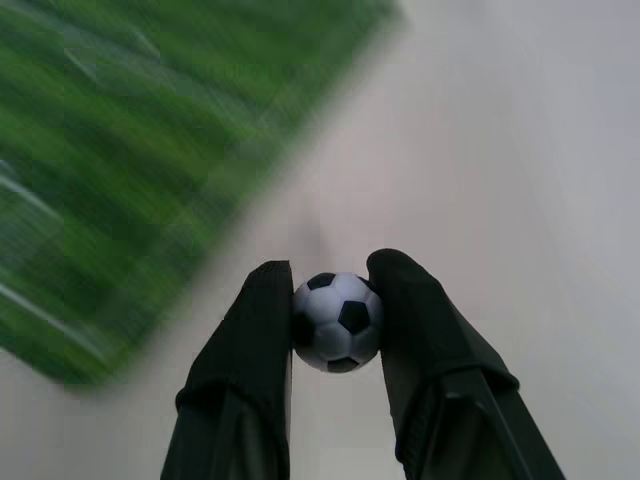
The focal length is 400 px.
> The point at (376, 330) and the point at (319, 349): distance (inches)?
0.5 in
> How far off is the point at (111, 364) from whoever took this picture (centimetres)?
11.6 cm
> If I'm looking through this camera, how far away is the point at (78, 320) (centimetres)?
12.3 cm
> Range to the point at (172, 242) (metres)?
0.136 m
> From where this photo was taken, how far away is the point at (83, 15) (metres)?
0.189 m
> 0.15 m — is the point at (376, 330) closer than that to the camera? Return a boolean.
true
